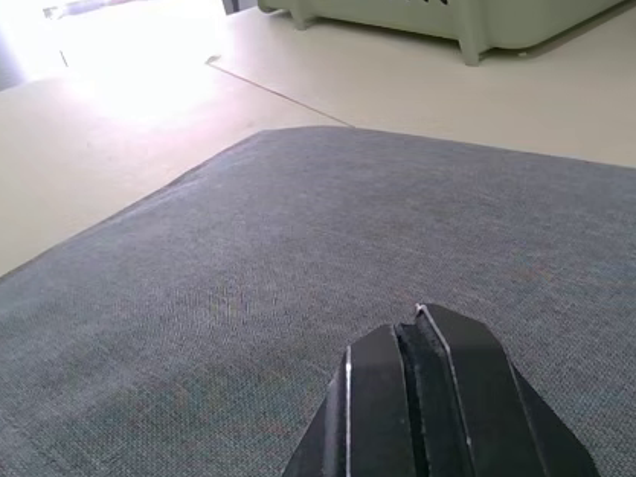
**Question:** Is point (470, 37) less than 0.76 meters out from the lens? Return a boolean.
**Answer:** true

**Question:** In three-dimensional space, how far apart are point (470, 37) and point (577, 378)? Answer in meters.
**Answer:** 0.332

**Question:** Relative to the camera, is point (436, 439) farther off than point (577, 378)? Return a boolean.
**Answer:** false

